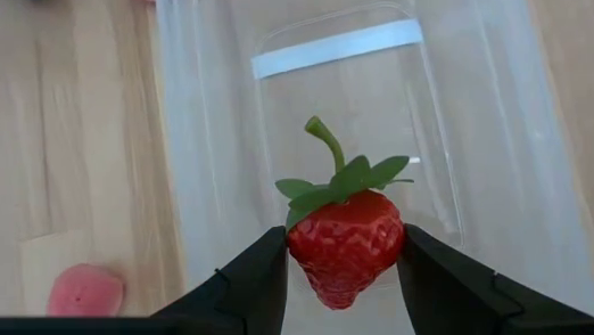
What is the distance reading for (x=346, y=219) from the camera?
0.091 meters

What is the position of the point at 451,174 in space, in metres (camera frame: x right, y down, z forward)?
(0.068, 0.003, 0.160)

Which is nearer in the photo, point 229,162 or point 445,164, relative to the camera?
point 445,164

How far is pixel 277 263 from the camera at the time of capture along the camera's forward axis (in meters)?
0.081

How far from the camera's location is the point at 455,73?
16.6 centimetres

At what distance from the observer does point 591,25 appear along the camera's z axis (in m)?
0.157

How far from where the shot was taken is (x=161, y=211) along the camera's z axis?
0.189m

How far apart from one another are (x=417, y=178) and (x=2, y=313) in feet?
0.762

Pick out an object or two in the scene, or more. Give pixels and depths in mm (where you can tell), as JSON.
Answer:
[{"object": "clear rectangular container", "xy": [174, 107]}, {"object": "red toy strawberry", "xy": [346, 245], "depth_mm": 89}]

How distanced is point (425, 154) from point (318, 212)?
0.088 m

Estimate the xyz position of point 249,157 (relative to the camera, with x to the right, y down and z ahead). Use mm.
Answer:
(-23, -5, 181)

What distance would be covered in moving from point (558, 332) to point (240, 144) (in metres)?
0.155

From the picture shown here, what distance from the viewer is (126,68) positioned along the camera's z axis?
0.204m

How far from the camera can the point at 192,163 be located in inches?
7.40

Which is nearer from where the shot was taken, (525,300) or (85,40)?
(525,300)

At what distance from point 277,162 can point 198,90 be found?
5.8cm

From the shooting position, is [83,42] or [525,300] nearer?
[525,300]

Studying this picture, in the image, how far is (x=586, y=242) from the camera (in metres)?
0.147
